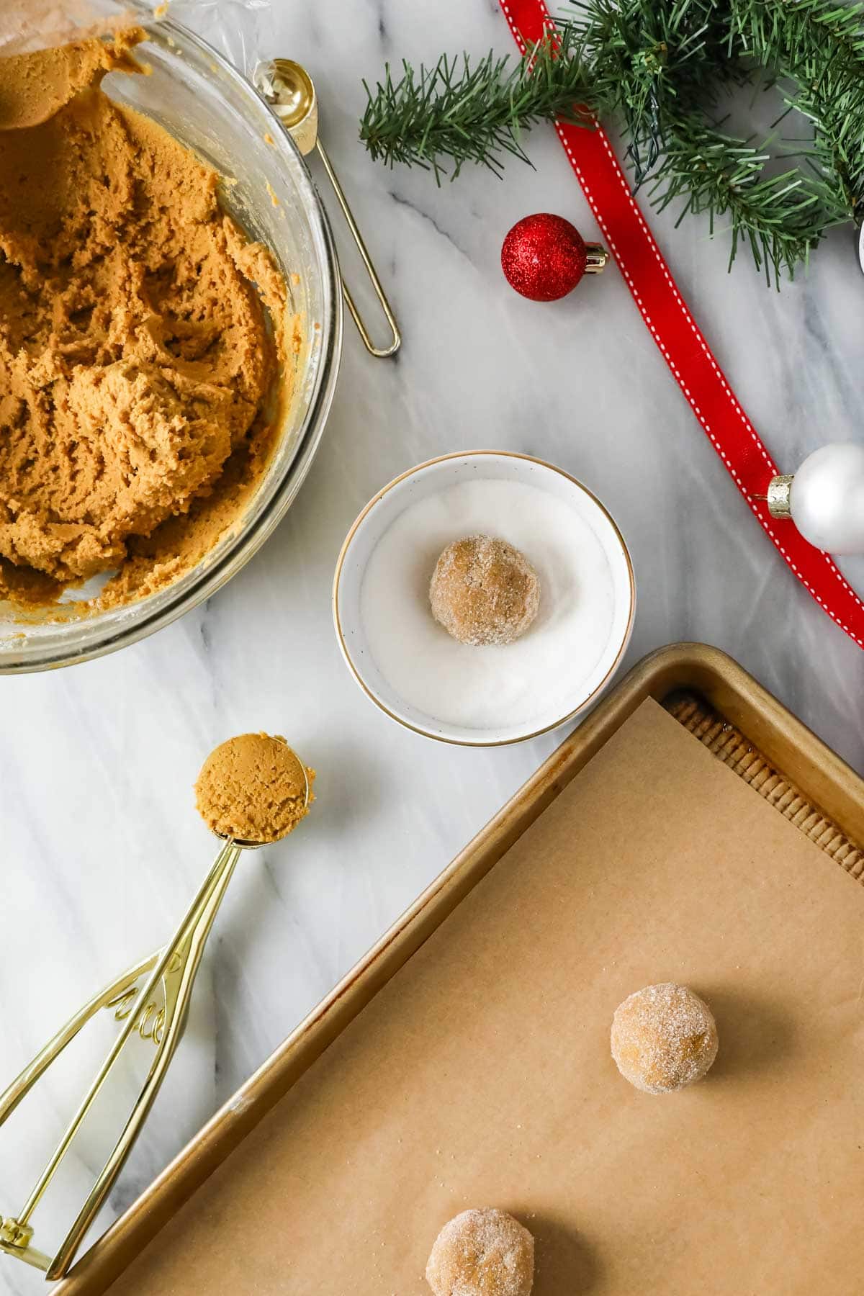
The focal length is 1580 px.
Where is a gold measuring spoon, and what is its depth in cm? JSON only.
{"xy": [304, 134], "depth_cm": 57.3}
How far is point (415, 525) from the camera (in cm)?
56.4
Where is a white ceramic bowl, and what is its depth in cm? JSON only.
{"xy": [426, 489], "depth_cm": 55.9}
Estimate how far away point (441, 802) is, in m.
0.58
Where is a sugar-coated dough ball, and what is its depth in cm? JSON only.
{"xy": [664, 1038], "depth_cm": 54.6}
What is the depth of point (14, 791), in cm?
58.5
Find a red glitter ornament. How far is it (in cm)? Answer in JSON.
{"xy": [548, 257], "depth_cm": 55.9}
